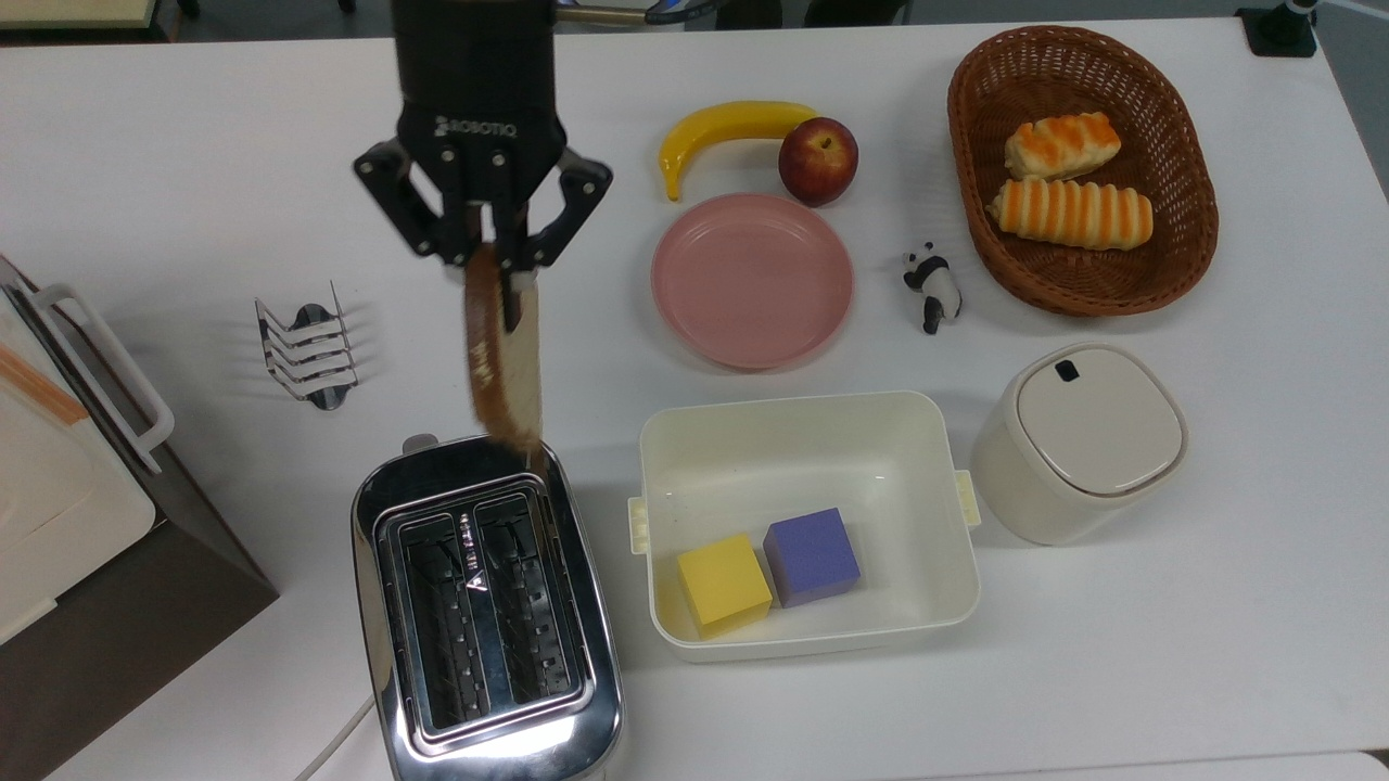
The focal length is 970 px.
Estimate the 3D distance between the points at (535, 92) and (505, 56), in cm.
2.4
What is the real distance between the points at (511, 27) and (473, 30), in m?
0.017
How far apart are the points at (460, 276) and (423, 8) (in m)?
0.143
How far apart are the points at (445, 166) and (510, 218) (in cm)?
4.0
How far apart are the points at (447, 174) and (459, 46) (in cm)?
7.1
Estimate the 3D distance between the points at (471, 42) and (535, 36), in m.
0.031
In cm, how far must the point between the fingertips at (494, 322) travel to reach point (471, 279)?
3.4
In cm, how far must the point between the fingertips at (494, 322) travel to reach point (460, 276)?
3.5
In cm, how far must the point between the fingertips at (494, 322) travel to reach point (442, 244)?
5.4
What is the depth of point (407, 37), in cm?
43.6
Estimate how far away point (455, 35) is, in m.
0.426
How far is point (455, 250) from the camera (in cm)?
50.9
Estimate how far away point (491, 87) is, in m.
0.440
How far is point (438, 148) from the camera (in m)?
0.473
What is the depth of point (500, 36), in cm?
43.1
